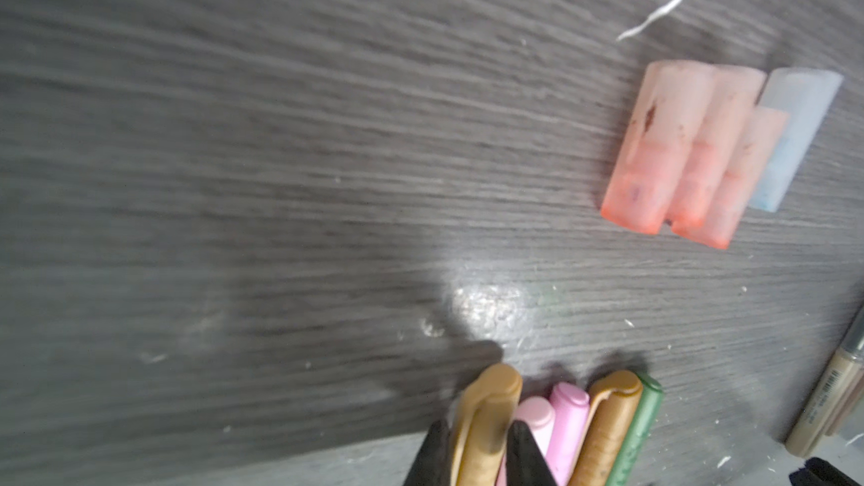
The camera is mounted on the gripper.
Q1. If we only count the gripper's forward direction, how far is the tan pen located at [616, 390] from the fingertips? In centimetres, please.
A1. Approximately 2.2 centimetres.

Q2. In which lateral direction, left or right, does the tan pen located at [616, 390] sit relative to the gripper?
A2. Right.

